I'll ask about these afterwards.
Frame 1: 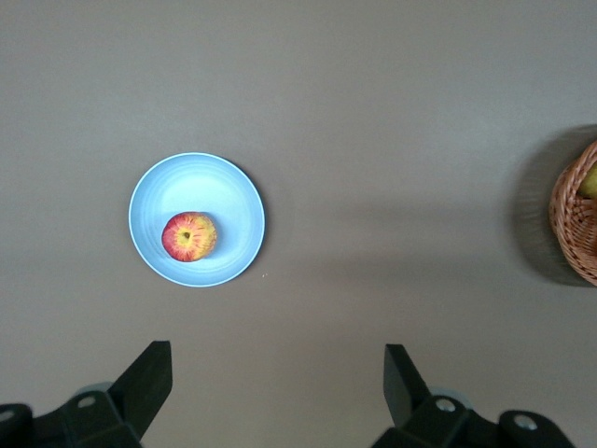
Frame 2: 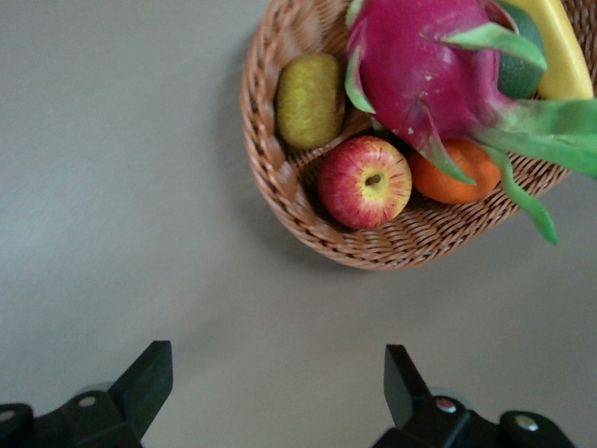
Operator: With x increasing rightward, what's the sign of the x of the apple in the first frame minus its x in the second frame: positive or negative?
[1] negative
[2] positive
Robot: 1
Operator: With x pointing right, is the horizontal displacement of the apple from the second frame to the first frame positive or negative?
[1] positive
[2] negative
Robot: 2
